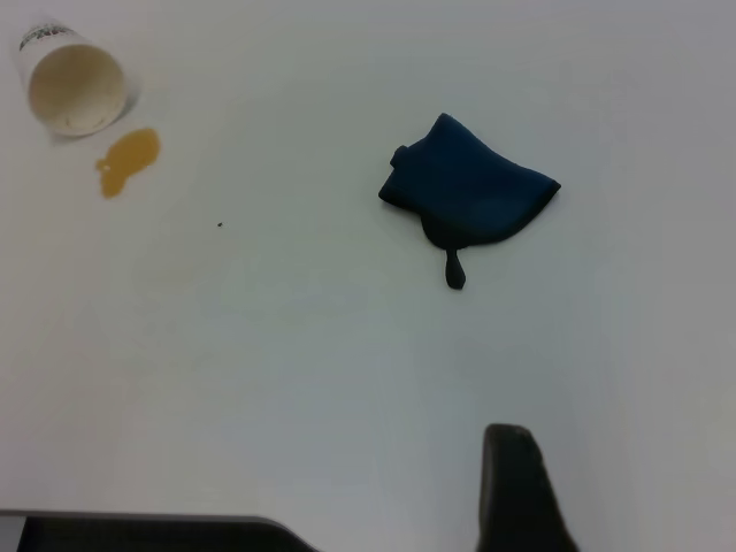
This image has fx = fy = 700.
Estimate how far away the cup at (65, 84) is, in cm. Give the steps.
Physical size ≈ 8.3 cm
Opposite edges: (42, 123), (91, 44)
Apparent size = √((91 − 42)² + (123 − 44)²) = 93 px
Distance from the camera = focal length × physical size / apparent size = 700 × 8.3 / 93 = 62.5 cm
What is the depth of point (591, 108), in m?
0.640
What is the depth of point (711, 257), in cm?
54.9
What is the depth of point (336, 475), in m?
0.478
